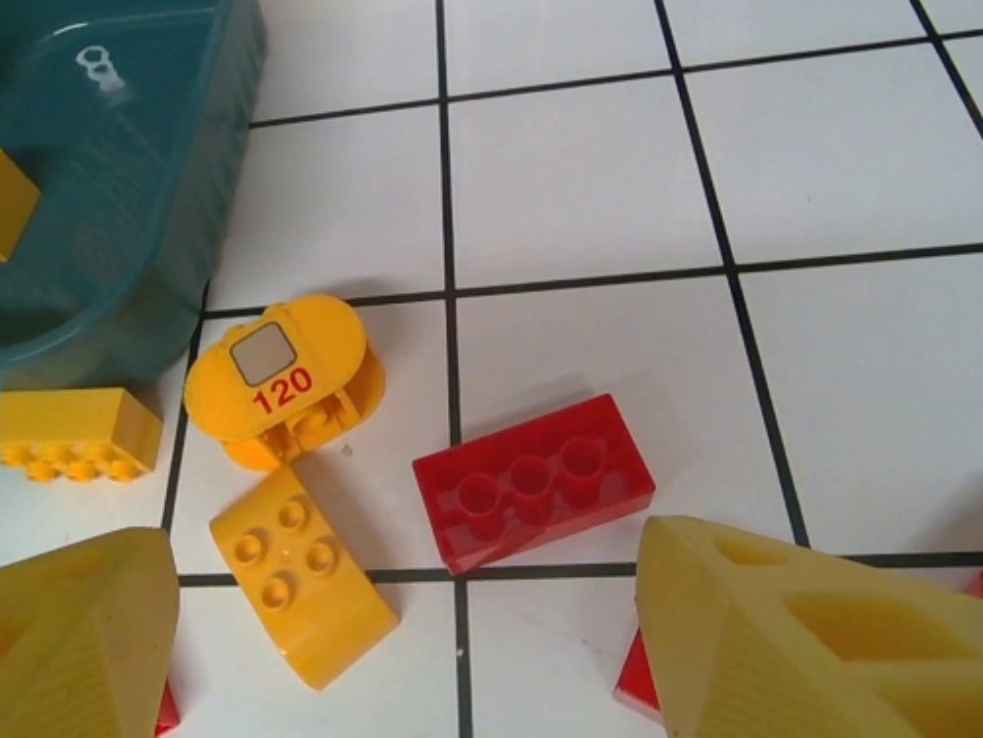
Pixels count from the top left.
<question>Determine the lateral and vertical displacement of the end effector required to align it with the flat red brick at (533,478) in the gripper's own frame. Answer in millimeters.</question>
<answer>41 millimetres to the right, 80 millimetres down</answer>
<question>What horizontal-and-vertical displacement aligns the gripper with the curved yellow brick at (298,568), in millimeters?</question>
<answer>28 millimetres to the left, 105 millimetres down</answer>
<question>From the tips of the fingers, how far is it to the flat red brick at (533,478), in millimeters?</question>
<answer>141 millimetres</answer>
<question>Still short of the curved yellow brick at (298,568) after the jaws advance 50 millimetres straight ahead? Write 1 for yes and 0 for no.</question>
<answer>1</answer>
